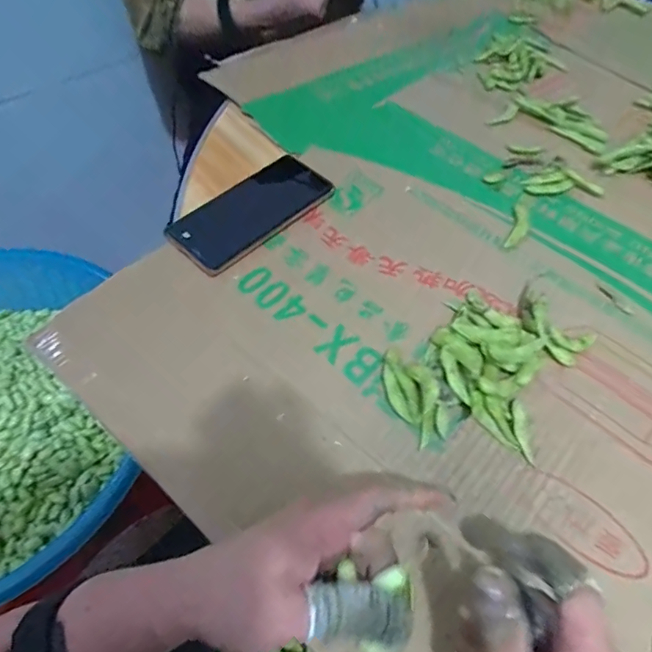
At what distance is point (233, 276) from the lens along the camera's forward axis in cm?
43.6

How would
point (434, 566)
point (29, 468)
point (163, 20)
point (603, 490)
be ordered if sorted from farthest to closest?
point (163, 20)
point (29, 468)
point (603, 490)
point (434, 566)

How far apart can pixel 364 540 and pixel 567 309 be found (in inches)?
11.22

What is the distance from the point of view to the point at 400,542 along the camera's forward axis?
320mm

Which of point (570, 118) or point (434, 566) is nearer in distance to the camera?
point (434, 566)

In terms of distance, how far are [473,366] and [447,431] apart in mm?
57

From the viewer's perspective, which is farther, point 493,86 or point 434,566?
point 493,86

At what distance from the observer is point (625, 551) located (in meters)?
0.330

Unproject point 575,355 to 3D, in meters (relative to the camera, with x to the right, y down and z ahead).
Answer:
(0.211, 0.025, 0.408)

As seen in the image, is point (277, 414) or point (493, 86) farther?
point (493, 86)

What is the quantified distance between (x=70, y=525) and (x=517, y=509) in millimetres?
379

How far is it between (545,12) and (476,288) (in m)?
0.595

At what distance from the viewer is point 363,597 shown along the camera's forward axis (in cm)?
24.2

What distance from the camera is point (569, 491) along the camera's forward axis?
13.73 inches

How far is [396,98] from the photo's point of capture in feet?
2.072

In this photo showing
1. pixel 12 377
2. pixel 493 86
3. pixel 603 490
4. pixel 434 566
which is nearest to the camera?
pixel 434 566

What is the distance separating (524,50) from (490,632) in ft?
2.371

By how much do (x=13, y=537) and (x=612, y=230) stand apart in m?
0.650

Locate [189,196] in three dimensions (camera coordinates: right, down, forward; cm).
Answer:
(-13.9, -13.2, 49.0)

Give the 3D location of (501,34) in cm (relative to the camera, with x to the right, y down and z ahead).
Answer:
(26.0, -43.4, 71.6)

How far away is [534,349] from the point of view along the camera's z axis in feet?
1.288

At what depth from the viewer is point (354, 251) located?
18.25 inches

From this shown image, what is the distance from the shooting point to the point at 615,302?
17.31 inches
